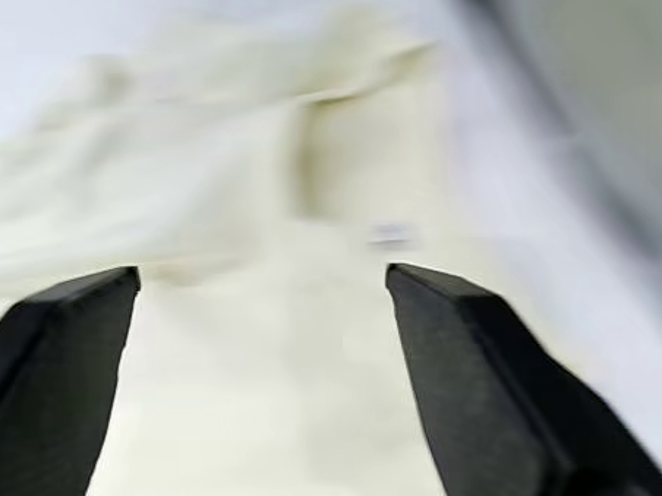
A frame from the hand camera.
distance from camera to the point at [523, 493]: 6.8cm
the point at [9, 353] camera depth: 5.7cm
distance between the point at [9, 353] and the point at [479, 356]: 6.7cm
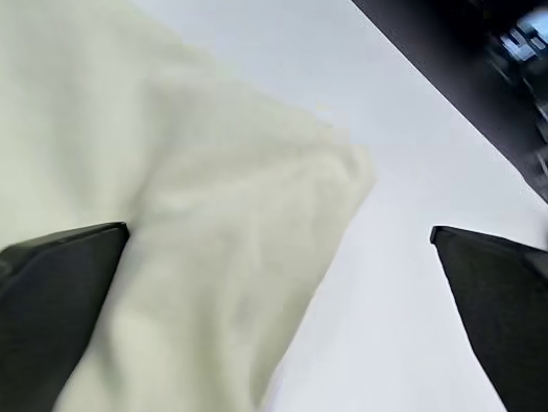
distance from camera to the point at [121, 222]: 9.8cm
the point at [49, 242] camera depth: 7.1cm
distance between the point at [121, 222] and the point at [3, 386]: 4.8cm
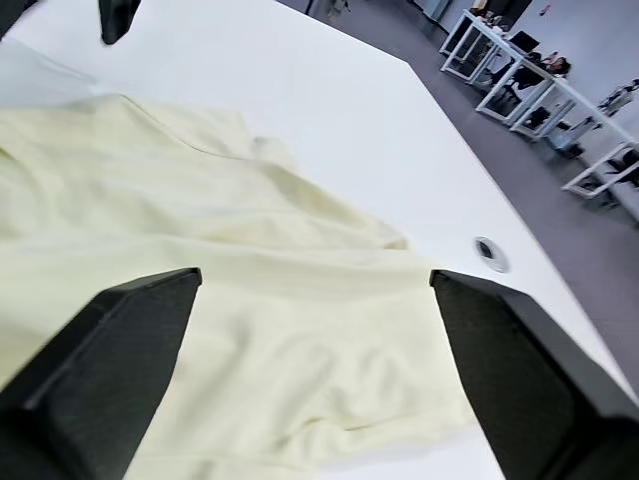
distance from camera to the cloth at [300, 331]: 23.1cm
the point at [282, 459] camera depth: 18.0cm
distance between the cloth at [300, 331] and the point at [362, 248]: 12.0cm
